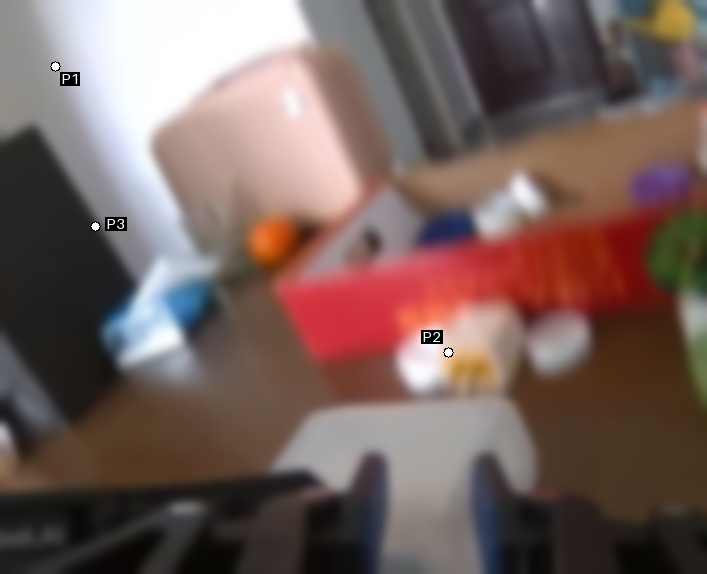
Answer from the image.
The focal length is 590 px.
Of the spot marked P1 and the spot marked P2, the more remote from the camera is the spot marked P1.
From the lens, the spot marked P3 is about 29.2 inches away.
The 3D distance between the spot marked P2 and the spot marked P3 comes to 23.1 inches.
